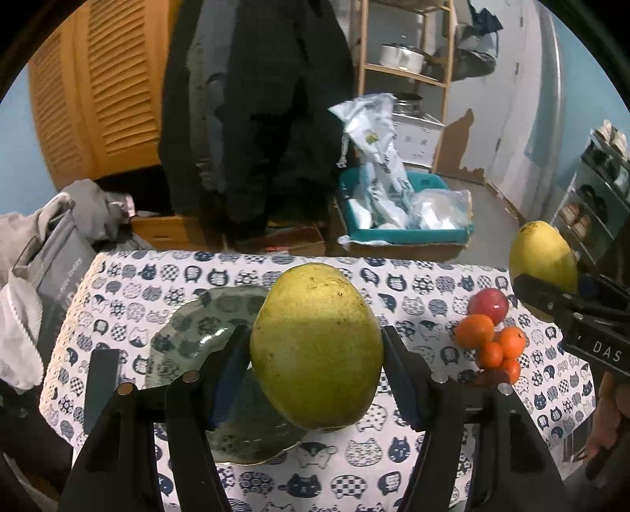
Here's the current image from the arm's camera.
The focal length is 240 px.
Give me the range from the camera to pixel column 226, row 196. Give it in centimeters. ~53 cm
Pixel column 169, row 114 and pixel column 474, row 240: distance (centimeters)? ~138 cm
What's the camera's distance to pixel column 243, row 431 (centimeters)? ~24 cm
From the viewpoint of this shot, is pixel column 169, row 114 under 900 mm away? yep
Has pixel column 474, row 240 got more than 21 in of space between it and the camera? yep
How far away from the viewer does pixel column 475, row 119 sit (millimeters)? ~1177 mm
